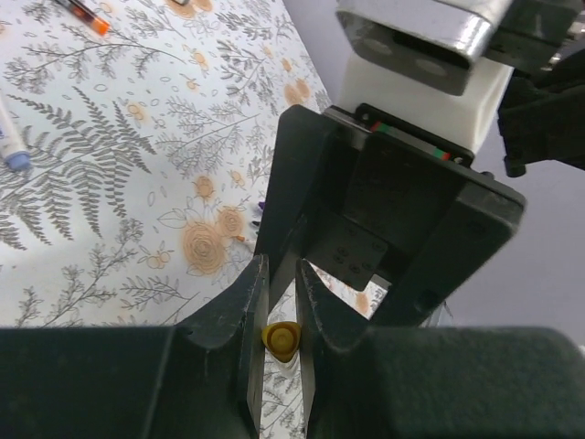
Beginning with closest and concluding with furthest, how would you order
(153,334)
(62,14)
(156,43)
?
(153,334) → (62,14) → (156,43)

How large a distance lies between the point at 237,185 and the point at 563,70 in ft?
0.846

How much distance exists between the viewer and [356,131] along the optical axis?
0.145 meters

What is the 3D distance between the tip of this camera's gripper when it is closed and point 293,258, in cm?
2.6

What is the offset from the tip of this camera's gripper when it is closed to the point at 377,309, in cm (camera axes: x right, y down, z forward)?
(3.9, 1.7, -0.4)

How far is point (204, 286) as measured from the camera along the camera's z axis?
28.4 cm

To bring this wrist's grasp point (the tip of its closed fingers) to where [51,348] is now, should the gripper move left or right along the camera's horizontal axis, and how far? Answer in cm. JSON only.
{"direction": "left", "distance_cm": 2.0}

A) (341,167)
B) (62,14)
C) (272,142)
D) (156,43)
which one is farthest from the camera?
(272,142)

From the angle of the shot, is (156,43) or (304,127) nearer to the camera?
(304,127)

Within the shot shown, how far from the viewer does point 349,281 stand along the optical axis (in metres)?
0.199

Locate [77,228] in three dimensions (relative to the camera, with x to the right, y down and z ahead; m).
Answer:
(-0.132, 0.003, 0.225)

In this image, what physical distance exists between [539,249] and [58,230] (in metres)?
0.631

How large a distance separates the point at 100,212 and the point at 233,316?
0.193 m

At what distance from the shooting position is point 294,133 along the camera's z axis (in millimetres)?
139

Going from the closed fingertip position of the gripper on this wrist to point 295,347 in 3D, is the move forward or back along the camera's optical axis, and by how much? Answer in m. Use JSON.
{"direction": "back", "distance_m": 0.027}

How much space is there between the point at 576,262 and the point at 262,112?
512 millimetres

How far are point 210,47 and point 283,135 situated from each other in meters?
0.300

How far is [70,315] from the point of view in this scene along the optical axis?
0.678 ft

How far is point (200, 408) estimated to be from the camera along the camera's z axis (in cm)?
4.7

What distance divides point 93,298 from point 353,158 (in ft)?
0.583

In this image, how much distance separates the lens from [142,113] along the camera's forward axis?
0.290 meters

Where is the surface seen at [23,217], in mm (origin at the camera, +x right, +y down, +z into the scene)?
(-151, -3, 204)

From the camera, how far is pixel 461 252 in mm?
125

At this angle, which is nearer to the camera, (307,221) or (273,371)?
(307,221)

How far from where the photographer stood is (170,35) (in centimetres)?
34.3

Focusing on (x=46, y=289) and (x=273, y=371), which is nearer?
(x=46, y=289)

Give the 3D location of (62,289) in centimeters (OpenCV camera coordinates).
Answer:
(-13.1, 3.9, 20.8)
